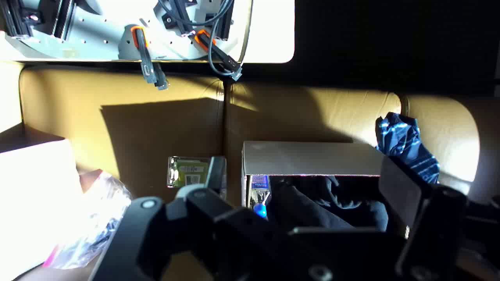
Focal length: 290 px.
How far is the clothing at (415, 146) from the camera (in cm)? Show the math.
Physical size ≈ 23.8 cm
Endpoints: (376, 120), (437, 161)
Apparent size = √((437 - 376)² + (161 - 120)²) = 73 px
Distance from the camera = focal length × physical size / apparent size = 290 × 23.8 / 73 = 94.5 cm
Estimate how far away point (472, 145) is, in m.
0.950
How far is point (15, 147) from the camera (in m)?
0.732
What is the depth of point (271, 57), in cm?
56.0
